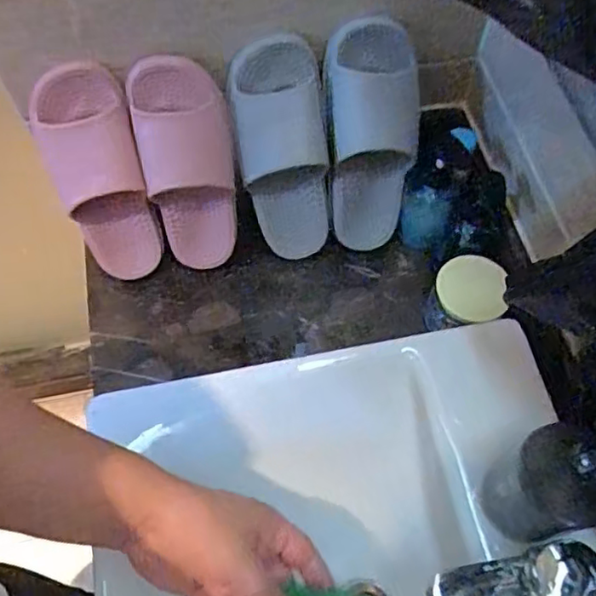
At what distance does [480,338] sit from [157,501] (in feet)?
1.176

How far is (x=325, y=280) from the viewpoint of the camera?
790 millimetres

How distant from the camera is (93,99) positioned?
644mm

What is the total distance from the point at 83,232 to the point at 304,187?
0.264 metres

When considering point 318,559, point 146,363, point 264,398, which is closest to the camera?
point 318,559

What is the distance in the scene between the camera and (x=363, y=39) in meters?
0.664

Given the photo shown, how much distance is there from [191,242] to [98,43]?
0.783ft

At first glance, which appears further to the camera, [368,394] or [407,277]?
[407,277]

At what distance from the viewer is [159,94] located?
0.646 metres

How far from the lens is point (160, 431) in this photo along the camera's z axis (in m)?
0.592

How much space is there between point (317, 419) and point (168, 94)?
37.2 cm

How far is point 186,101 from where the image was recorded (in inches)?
25.58

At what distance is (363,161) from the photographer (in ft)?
2.354

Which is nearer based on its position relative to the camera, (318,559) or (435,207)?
(318,559)

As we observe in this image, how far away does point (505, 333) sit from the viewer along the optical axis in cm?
60.5

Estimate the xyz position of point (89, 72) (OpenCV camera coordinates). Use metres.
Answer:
(-0.214, -0.231, 0.631)

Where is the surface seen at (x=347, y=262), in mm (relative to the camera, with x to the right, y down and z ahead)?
(65, -46, 797)

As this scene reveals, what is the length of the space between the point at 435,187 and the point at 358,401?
285mm

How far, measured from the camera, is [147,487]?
0.386 m

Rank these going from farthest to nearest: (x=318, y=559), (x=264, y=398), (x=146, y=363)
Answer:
(x=146, y=363), (x=264, y=398), (x=318, y=559)

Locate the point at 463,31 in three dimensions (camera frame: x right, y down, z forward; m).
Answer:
(0.188, -0.303, 0.698)

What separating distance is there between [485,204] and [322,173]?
19.6cm

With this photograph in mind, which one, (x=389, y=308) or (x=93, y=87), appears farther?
(x=389, y=308)
